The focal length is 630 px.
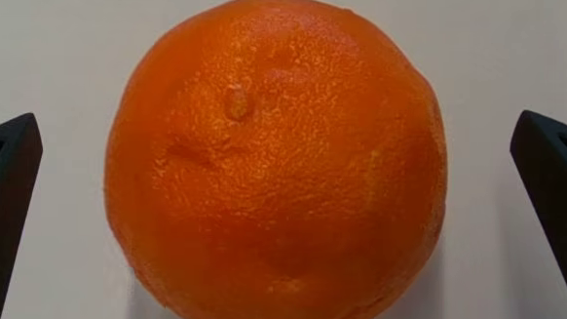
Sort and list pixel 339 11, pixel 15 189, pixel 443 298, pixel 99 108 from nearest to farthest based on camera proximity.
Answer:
1. pixel 15 189
2. pixel 339 11
3. pixel 443 298
4. pixel 99 108

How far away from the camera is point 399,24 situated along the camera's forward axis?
0.196 m

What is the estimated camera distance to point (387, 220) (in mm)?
112

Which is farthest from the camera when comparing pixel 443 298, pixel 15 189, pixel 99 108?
pixel 99 108

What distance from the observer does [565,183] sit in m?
0.109

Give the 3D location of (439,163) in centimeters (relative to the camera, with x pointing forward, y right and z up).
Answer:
(12.3, 3.0, -0.1)

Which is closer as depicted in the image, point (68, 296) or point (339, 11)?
point (339, 11)

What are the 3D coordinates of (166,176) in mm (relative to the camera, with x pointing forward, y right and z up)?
(112, -21, -3)

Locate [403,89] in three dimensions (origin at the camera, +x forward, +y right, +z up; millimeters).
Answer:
(119, 22, 13)

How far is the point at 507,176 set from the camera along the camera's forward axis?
0.583ft

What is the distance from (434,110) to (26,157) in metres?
0.079

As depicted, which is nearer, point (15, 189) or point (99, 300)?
point (15, 189)

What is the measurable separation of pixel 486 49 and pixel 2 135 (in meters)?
0.140

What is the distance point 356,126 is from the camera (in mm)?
111

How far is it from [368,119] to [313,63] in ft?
0.047

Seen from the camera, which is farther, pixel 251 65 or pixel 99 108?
pixel 99 108

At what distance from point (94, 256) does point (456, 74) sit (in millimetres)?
119

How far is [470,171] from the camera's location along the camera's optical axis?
0.587 feet

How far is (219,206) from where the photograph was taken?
0.355ft

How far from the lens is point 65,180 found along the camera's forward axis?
0.621ft

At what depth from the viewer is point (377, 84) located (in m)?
0.115

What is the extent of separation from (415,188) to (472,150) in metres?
0.072

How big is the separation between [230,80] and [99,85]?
0.100m
